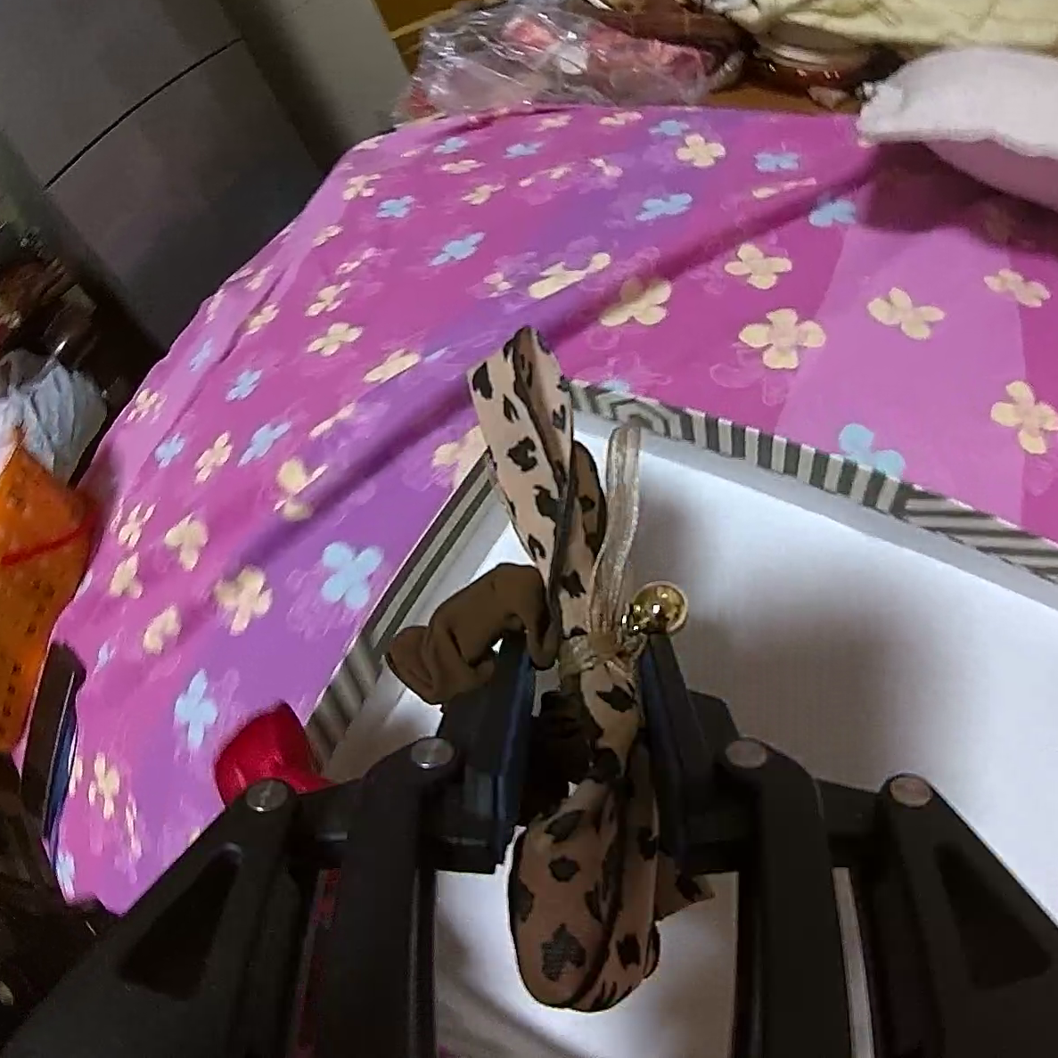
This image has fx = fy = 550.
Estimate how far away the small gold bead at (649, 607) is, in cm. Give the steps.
True size ≈ 1.4 cm
Edge pixels: (629, 606), (687, 609)
Apparent size = √((687 - 629)² + (609 - 606)²) = 58 px
Depth = focal length × true size / apparent size = 550 × 1.4 / 58 = 13.3 cm
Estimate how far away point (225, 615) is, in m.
0.255
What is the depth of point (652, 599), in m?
0.122
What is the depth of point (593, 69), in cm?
53.0
